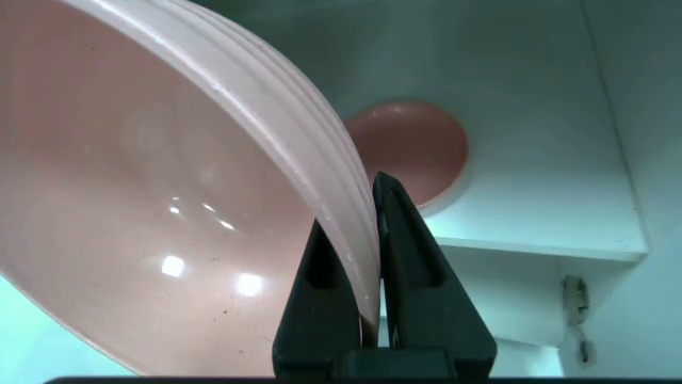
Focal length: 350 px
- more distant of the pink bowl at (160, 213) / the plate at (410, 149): plate
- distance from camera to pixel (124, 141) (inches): 5
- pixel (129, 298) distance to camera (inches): 5
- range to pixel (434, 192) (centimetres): 33
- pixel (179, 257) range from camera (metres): 0.15
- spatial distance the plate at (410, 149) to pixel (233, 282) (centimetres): 27
